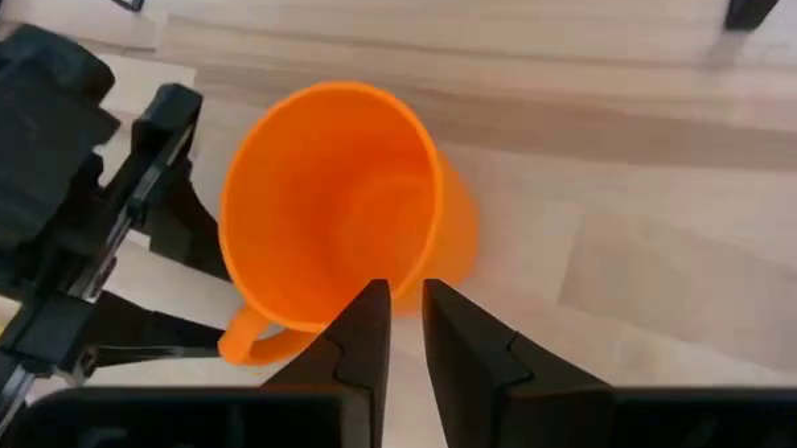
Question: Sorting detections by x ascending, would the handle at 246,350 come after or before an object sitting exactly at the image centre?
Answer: Before

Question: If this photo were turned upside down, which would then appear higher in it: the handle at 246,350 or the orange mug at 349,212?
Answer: The handle

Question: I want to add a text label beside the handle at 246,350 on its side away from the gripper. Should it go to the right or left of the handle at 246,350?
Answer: Left

